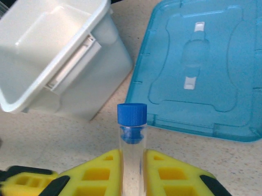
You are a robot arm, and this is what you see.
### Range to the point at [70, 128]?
Roughly 15.5 inches from the viewpoint.

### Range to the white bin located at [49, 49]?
Roughly 19.3 inches from the viewpoint.

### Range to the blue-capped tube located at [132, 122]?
Roughly 3.2 inches from the viewpoint.

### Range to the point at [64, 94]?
Roughly 10.7 inches from the viewpoint.

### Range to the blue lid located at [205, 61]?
Roughly 12.2 inches from the viewpoint.

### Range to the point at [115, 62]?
Roughly 12.7 inches from the viewpoint.

